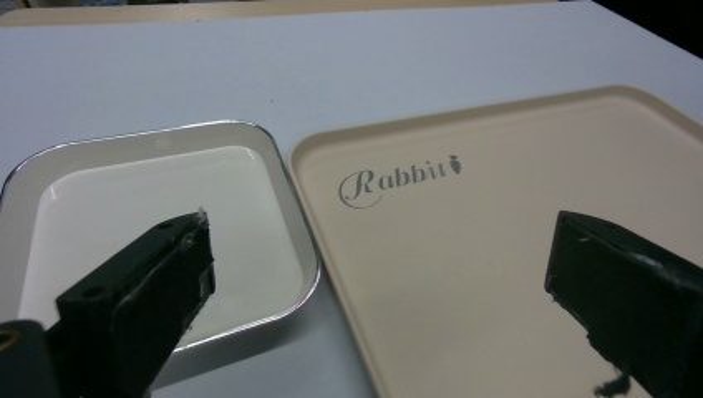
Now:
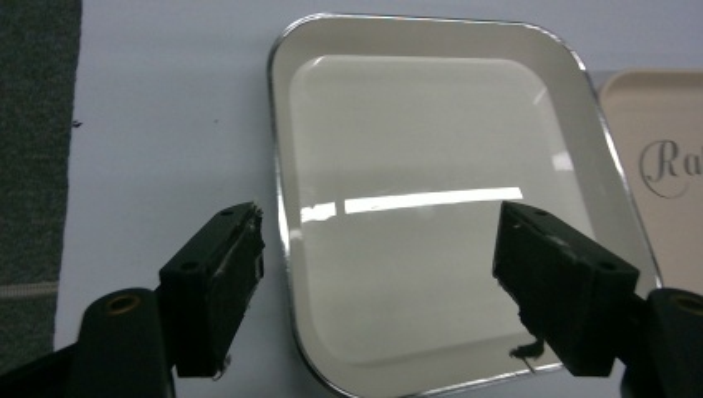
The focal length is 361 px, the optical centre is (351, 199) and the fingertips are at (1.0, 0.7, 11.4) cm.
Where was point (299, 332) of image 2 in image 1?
out of view
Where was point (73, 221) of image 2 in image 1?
out of view
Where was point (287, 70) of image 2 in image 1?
[35, 189]
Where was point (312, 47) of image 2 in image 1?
[60, 168]
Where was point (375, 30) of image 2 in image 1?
[112, 147]
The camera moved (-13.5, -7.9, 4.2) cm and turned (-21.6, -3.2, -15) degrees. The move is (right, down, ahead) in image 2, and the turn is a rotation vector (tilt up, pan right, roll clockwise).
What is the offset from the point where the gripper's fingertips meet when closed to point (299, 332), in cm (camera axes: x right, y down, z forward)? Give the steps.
Same point in image 1: out of view, so can't triangulate
Estimated depth ~ 12.7 cm
Right of the camera = (x - centre x) * depth / focal length = (299 - 351) * 12.7 / 361 = -1.8 cm
Down from the camera = (y - centre y) * depth / focal length = (332 - 199) * 12.7 / 361 = 4.7 cm
Offset = (right, down, depth) - fingertips = (-1.8, 4.7, 12.7) - (1.0, 0.7, 11.4) = (-2.8, 4.0, 1.3) cm
Is that point where the fingertips would close? no
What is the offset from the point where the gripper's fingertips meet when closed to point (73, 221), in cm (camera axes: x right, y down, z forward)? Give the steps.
Same point in image 1: out of view, so can't triangulate
Estimated depth ~ 12.8 cm
Right of the camera = (x - centre x) * depth / focal length = (73 - 351) * 12.8 / 361 = -9.9 cm
Down from the camera = (y - centre y) * depth / focal length = (221 - 199) * 12.8 / 361 = 0.8 cm
Offset = (right, down, depth) - fingertips = (-9.9, 0.8, 12.8) - (1.0, 0.7, 11.4) = (-10.9, 0.1, 1.4) cm
Is that point where the fingertips would close? no
